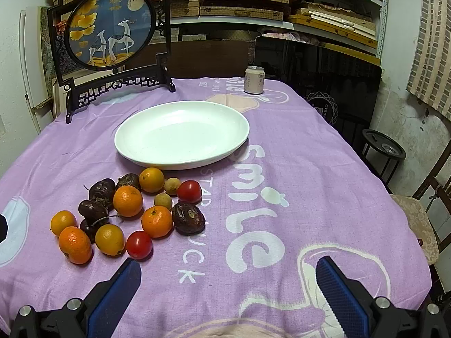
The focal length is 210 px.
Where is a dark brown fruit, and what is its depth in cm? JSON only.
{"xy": [187, 218], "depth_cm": 23.3}
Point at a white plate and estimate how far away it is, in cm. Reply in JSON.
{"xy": [182, 135], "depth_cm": 39.6}
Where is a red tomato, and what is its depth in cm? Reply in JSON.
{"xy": [138, 243], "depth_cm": 20.6}
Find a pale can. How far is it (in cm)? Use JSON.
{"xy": [254, 78], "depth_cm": 58.5}
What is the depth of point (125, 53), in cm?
50.8
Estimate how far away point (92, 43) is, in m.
0.415
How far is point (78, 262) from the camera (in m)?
0.185
